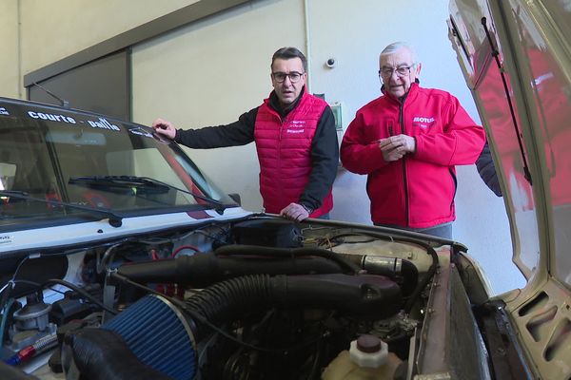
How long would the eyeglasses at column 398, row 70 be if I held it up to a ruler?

0.13 meters

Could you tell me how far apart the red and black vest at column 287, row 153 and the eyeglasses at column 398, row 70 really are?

0.54 meters

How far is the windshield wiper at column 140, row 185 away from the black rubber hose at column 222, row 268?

0.51 meters

